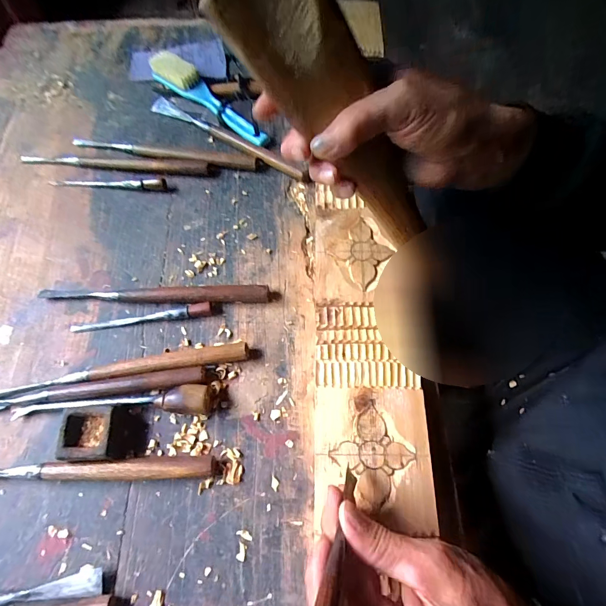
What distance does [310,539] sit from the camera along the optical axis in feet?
1.01

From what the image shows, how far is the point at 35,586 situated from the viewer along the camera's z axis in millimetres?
298

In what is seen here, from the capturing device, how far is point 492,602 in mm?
207

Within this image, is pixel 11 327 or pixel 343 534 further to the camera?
pixel 11 327

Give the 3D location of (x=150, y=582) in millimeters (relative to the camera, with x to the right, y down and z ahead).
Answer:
(-128, 234, 302)

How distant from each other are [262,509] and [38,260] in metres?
0.38

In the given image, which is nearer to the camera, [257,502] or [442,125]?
[442,125]

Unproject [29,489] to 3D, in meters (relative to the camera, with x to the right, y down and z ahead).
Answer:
(-0.251, 0.171, 0.331)

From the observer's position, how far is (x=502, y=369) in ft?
1.39

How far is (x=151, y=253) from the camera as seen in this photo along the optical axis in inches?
17.01

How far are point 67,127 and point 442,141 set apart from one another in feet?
1.76

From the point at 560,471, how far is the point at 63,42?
90.1 cm

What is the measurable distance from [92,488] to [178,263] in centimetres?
24.1

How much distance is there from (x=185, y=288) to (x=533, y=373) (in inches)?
15.87

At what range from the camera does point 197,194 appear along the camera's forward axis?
0.47 metres

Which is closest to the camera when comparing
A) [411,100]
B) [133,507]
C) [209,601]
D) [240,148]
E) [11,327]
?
[411,100]

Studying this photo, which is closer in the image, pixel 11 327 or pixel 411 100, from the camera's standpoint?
pixel 411 100

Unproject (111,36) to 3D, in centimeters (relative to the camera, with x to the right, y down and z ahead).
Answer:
(-32.2, -44.8, 60.5)

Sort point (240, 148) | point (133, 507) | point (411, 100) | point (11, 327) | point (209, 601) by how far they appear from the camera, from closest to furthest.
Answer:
point (411, 100) < point (209, 601) < point (133, 507) < point (11, 327) < point (240, 148)

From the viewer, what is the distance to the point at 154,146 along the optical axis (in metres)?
0.49

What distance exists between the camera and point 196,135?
0.51 metres

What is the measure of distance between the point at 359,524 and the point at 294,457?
0.385 ft

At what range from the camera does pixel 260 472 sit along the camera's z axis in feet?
1.09
